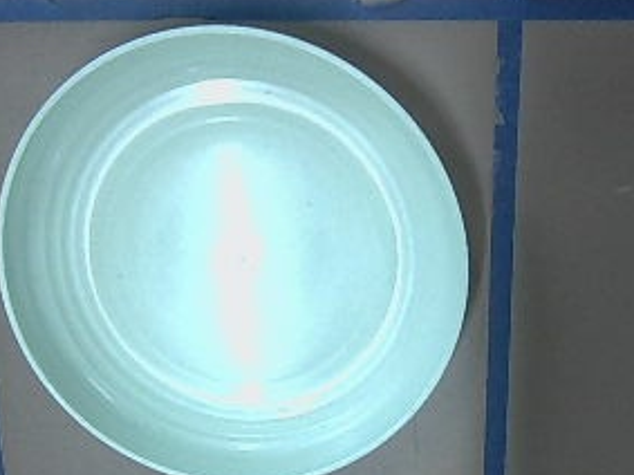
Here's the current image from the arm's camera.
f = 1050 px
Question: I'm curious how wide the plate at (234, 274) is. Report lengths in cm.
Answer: Approximately 19.6cm

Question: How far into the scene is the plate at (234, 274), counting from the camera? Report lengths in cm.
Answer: Approximately 45.3cm

